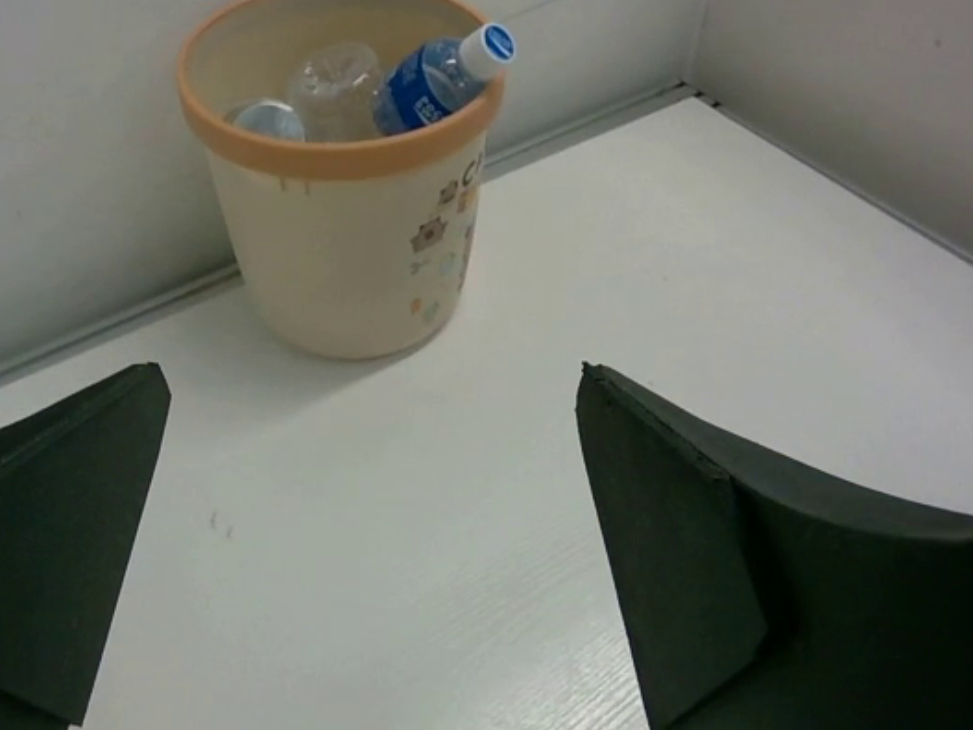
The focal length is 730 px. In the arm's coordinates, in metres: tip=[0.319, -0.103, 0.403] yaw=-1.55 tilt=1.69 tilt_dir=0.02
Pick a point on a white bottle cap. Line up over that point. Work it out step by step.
White bottle cap: at (486, 50)
Spot straight below the gripper: below the image
Offset right in the image ~ 0.063 m
Offset up in the image ~ 0.350 m
Image right, in the arm's axes = (cos(yaw), sin(yaw)) = (cos(-1.55), sin(-1.55)) = (0.021, -1.000)
Image up, in the arm's axes = (-sin(yaw), cos(yaw)) = (1.000, 0.021)
Move = offset right * image right + offset up * image up = 0.063 * (0.021, -1.000) + 0.350 * (1.000, 0.021) = (0.351, -0.056) m
Target = tip + move = (0.319, -0.103) + (0.351, -0.056) = (0.670, -0.159) m
Length of the move = sqrt(0.351**2 + (-0.056)**2) = 0.355 m
Lined up before the move (within 0.02 m)? 0.355 >= 0.02, so no
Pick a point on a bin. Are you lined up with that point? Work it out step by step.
Bin: at (349, 233)
Spot straight below the gripper: below the image
Offset right in the image ~ -0.034 m
Offset up in the image ~ 0.309 m
Image right, in the arm's axes = (cos(yaw), sin(yaw)) = (cos(-1.55), sin(-1.55)) = (0.021, -1.000)
Image up, in the arm's axes = (-sin(yaw), cos(yaw)) = (1.000, 0.021)
Move = offset right * image right + offset up * image up = -0.034 * (0.021, -1.000) + 0.309 * (1.000, 0.021) = (0.308, 0.040) m
Target = tip + move = (0.319, -0.103) + (0.308, 0.040) = (0.627, -0.063) m
Length of the move = sqrt(0.308**2 + 0.040**2) = 0.311 m
Lined up (within 0.02 m)? 0.311 >= 0.02, so no
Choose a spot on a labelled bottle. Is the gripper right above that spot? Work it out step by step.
Labelled bottle: at (445, 73)
Spot straight below the gripper: below the image
Offset right in the image ~ 0.039 m
Offset up in the image ~ 0.362 m
Image right, in the arm's axes = (cos(yaw), sin(yaw)) = (cos(-1.55), sin(-1.55)) = (0.021, -1.000)
Image up, in the arm's axes = (-sin(yaw), cos(yaw)) = (1.000, 0.021)
Move = offset right * image right + offset up * image up = 0.039 * (0.021, -1.000) + 0.362 * (1.000, 0.021) = (0.363, -0.031) m
Target = tip + move = (0.319, -0.103) + (0.363, -0.031) = (0.682, -0.134) m
Length of the move = sqrt(0.363**2 + (-0.031)**2) = 0.364 m
Lined up (within 0.02 m)? 0.364 >= 0.02, so no
